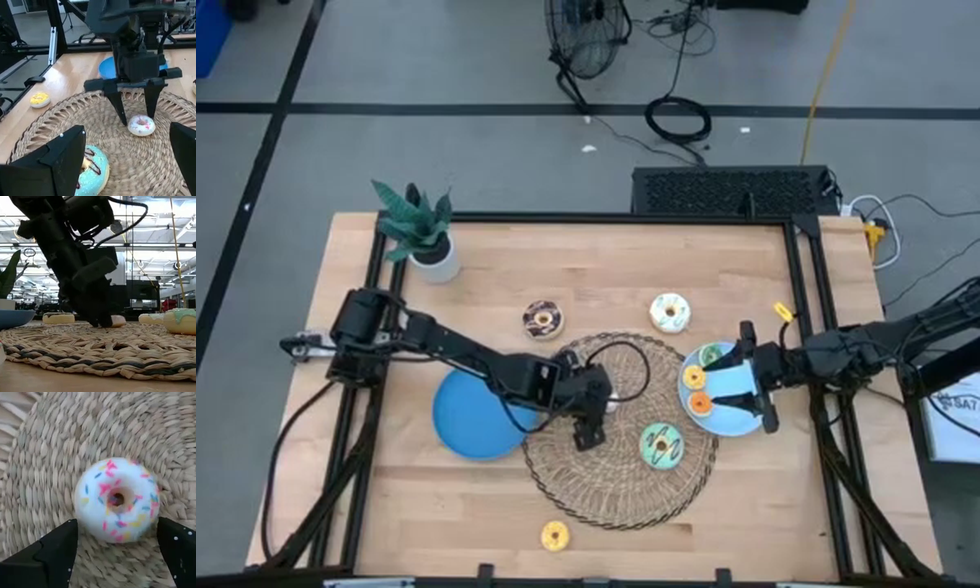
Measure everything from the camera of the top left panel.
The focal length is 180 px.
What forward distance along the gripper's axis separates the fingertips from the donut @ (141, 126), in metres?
0.173

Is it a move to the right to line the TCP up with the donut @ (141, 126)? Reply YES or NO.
YES

